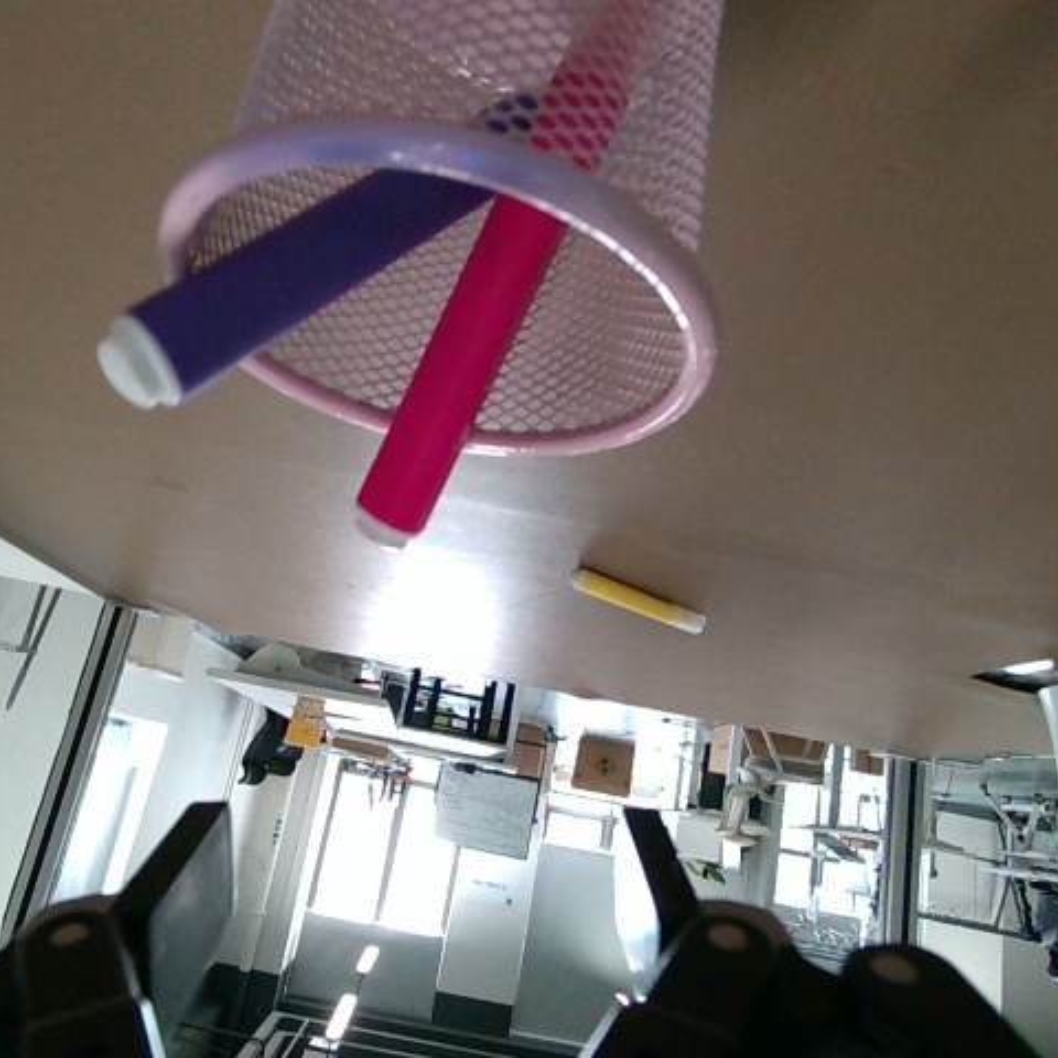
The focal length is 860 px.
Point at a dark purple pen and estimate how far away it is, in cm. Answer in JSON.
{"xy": [278, 287], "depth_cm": 12.8}
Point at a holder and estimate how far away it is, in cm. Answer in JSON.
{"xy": [662, 287], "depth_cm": 11.5}
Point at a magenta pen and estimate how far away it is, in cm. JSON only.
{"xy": [466, 353], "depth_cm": 14.7}
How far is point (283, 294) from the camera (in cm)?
12.8
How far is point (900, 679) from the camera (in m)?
0.71
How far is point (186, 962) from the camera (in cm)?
12.9
